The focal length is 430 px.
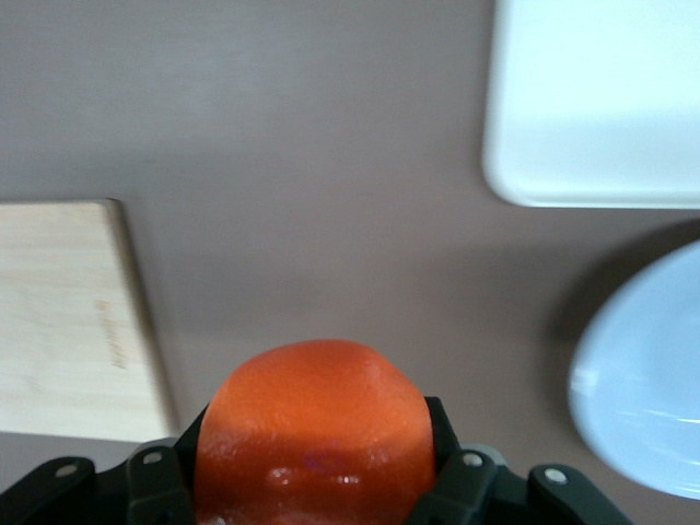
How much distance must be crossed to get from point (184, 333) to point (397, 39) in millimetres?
289

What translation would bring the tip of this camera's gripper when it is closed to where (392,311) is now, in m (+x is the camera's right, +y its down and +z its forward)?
(0.041, -0.027, 0.171)

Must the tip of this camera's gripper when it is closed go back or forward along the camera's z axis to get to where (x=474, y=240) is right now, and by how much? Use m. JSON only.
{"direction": "forward", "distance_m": 0.141}

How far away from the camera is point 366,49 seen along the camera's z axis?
271 mm

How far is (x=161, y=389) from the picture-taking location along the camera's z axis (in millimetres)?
393

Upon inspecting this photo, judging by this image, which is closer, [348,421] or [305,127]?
[348,421]

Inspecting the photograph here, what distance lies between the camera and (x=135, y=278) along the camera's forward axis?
13.97 inches

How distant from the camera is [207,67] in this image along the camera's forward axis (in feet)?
0.946

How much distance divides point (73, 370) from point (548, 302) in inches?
16.48

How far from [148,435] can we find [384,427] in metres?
0.386

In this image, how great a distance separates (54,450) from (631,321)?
0.562 metres

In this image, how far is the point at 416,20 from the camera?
0.261m

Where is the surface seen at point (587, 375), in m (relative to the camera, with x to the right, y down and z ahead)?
(0.166, 0.077, 0.299)

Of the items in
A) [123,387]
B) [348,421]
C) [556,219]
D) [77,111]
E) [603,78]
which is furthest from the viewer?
[123,387]

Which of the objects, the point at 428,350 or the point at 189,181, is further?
the point at 428,350

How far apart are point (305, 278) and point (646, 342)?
9.96 inches

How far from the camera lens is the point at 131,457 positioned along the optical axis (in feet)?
0.370

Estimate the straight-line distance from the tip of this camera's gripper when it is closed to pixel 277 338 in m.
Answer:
0.203

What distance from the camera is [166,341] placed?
0.379 m

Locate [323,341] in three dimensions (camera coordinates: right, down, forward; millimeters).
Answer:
(-10, 25, 140)

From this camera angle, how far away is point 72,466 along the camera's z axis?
0.105 metres

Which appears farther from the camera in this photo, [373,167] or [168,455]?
[373,167]

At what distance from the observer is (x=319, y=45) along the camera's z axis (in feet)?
0.899

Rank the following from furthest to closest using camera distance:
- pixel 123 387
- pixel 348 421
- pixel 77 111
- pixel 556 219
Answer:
pixel 123 387, pixel 77 111, pixel 556 219, pixel 348 421

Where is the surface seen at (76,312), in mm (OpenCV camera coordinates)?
(-241, 39, 365)

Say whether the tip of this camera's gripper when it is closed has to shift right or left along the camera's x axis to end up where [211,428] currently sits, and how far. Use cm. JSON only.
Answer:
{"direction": "left", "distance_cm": 2.8}

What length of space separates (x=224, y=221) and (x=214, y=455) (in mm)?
243
